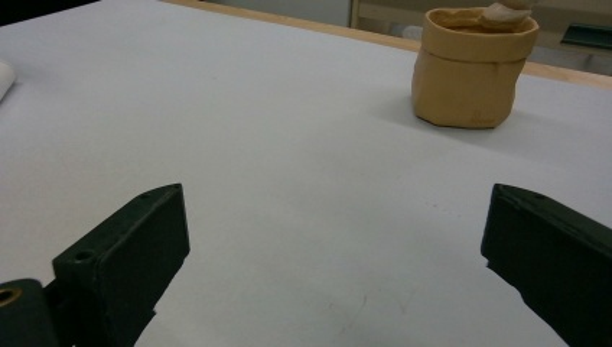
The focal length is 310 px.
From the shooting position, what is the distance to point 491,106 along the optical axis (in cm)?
23.6

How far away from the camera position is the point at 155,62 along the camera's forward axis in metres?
0.355

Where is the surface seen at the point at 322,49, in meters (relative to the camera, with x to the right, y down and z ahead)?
(0.022, -0.150, 0.378)

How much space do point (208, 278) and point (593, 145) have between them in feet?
0.968

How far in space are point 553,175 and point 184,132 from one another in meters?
0.277

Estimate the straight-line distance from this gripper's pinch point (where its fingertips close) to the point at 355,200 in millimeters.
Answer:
92

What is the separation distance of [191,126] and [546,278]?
0.251 m

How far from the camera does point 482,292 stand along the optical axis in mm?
155

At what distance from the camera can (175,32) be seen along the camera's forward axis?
0.427 meters

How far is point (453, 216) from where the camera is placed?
0.624ft

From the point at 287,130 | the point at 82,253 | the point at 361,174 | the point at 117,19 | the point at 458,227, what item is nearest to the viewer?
the point at 82,253

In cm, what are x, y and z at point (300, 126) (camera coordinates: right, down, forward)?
(-0.3, -4.0, 26.1)

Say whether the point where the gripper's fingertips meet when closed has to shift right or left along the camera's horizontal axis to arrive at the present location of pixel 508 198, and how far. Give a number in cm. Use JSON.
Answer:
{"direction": "right", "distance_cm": 4.5}

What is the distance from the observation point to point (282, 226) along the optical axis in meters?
0.186

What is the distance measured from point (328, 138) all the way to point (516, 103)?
18.4cm

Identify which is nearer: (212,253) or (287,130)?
(212,253)

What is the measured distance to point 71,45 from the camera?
394 mm

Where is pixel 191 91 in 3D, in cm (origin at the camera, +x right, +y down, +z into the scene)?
(-11.1, -8.0, 30.4)

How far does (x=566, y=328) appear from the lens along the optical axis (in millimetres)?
70

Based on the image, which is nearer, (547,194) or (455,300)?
(455,300)

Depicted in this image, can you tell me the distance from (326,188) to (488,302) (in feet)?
0.354

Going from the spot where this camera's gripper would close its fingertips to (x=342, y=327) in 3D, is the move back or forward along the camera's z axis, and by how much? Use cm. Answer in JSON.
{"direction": "forward", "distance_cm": 3.1}

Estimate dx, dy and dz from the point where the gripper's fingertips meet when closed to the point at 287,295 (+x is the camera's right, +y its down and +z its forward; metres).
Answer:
(-0.017, 0.052, 0.042)

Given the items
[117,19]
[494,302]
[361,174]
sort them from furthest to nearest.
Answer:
[117,19]
[361,174]
[494,302]

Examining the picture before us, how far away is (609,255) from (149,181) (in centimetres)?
22.6

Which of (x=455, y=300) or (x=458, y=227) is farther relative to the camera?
(x=458, y=227)

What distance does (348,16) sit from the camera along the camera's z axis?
4.480 feet
